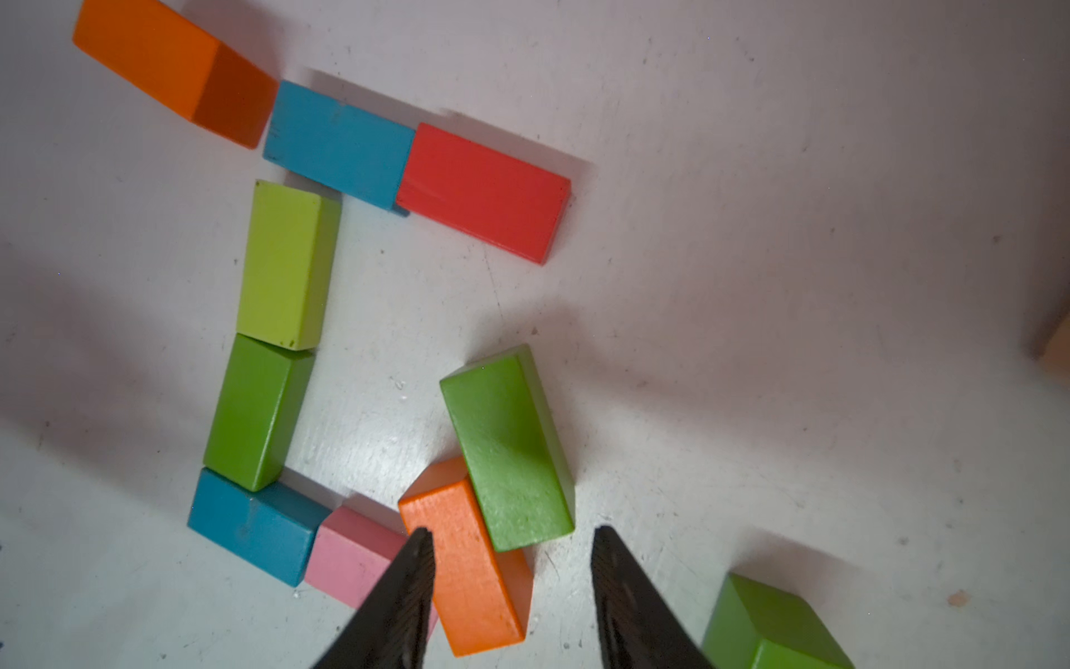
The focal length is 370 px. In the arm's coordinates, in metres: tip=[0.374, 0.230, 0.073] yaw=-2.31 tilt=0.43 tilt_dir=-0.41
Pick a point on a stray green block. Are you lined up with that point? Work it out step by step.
Stray green block: at (504, 446)
Going straight down, the gripper lands at: (533, 488)
Offset right in the image ≈ -0.010 m
Offset up in the image ≈ 0.012 m
Image right, in the arm's axes = (cos(yaw), sin(yaw)) = (cos(-2.31), sin(-2.31)) = (-0.674, -0.739)
Image up, in the arm's axes = (-sin(yaw), cos(yaw)) = (0.739, -0.674)
Move = offset right * image right + offset up * image up = -0.010 * (-0.674, -0.739) + 0.012 * (0.739, -0.674) = (0.016, -0.001) m
Goal = tip + move = (0.374, 0.230) + (0.016, -0.001) = (0.390, 0.229) m
Length of the move = sqrt(0.016^2 + (-0.001)^2) = 0.016 m
Lined up (within 0.02 m)? 0.016 < 0.02, so yes
